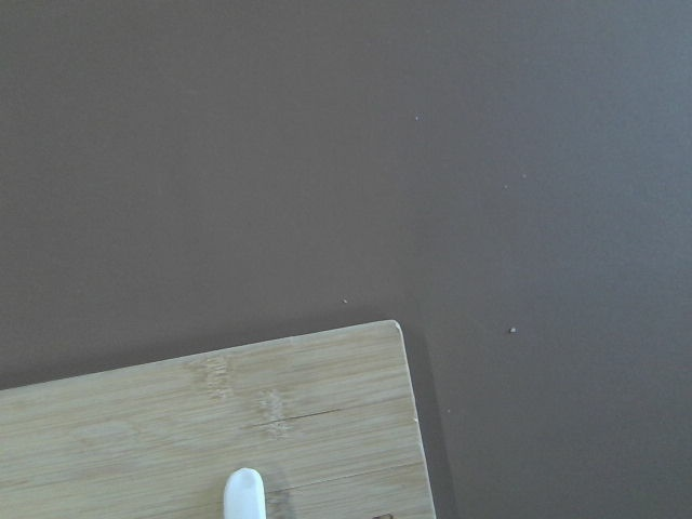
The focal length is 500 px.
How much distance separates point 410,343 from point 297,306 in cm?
5.7

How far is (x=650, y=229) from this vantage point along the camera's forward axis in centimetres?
25.2

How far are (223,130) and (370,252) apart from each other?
3.59 inches

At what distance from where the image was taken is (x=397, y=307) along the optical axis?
24.3 centimetres

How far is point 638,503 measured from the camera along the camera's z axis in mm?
250

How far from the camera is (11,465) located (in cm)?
21.6

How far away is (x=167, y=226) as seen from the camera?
9.33 inches

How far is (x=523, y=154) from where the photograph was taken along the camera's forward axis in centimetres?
24.9

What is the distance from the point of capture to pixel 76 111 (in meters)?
0.23

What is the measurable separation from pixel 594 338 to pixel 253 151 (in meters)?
0.19

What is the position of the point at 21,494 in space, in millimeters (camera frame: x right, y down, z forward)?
(-141, 101, 216)

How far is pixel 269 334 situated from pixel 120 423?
74 mm

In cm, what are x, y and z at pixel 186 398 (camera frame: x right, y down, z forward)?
(-7.0, 6.0, 22.1)

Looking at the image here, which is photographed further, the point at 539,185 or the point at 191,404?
the point at 539,185

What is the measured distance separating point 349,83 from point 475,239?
0.10 metres

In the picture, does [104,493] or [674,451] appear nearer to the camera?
[104,493]

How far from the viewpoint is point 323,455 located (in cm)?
22.4

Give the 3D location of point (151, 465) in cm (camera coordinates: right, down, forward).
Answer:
(-8.5, 8.9, 22.0)

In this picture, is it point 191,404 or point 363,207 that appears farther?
point 363,207

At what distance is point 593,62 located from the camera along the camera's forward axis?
252 mm

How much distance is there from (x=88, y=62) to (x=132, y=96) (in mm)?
26
